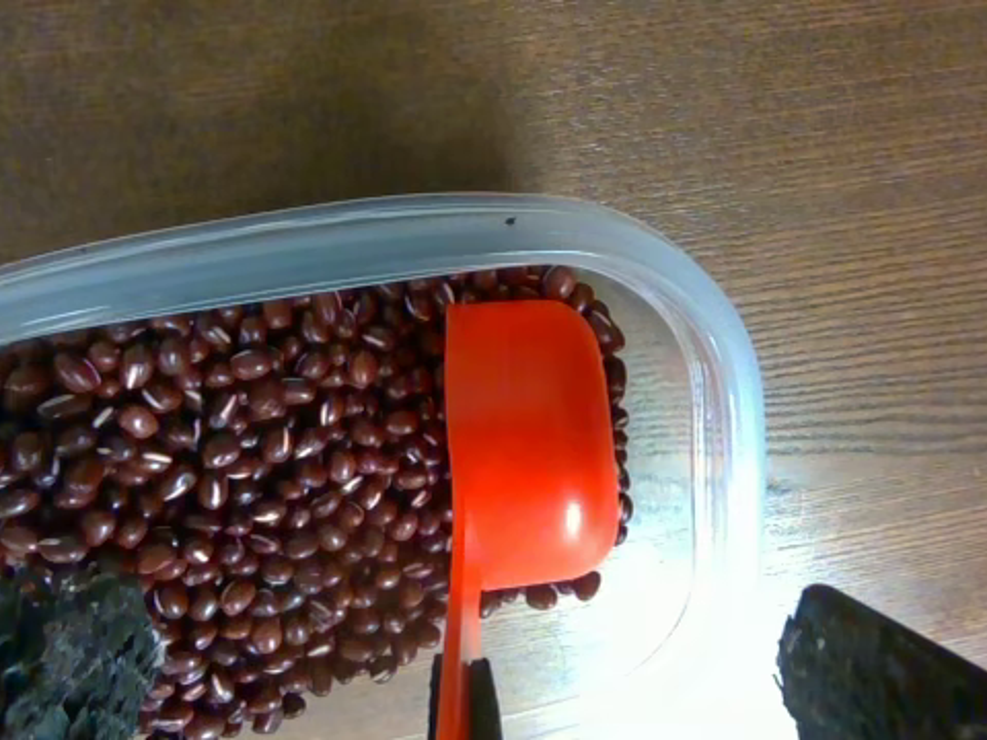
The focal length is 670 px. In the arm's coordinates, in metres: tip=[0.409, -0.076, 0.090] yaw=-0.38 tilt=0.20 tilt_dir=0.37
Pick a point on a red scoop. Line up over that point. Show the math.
Red scoop: pixel (525, 445)
Going straight down, the gripper lands at: (442, 463)
Error right in the picture ≈ 0.014 m
Error up in the picture ≈ 0.012 m
Picture right, in the arm's axes = (cos(yaw), sin(yaw)) = (cos(-0.38), sin(-0.38)) = (0.929, -0.371)
Picture up, in the arm's axes = (-sin(yaw), cos(yaw)) = (0.371, 0.929)
Move = error right × picture right + error up × picture up = 0.014 × (0.929, -0.371) + 0.012 × (0.371, 0.929) = (0.017, 0.006) m
Goal = tip + move = (0.409, -0.076) + (0.017, 0.006) = (0.426, -0.070) m
Length of the move = √(0.017² + 0.006²) = 0.018 m
Lined up already (within 0.02 m)? 0.018 < 0.02, so yes
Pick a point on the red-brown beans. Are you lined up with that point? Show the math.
Red-brown beans: pixel (194, 473)
Going straight down, the gripper lands at: (442, 463)
Error right in the picture ≈ -0.049 m
Error up in the picture ≈ 0.004 m
Picture right, in the arm's axes = (cos(yaw), sin(yaw)) = (cos(-0.38), sin(-0.38)) = (0.929, -0.371)
Picture up, in the arm's axes = (-sin(yaw), cos(yaw)) = (0.371, 0.929)
Move = error right × picture right + error up × picture up = -0.049 × (0.929, -0.371) + 0.004 × (0.371, 0.929) = (-0.044, 0.022) m
Goal = tip + move = (0.409, -0.076) + (-0.044, 0.022) = (0.365, -0.054) m
Length of the move = √((-0.044)² + 0.022²) = 0.049 m
Lined up (within 0.02 m)? 0.049 ≥ 0.02, so no
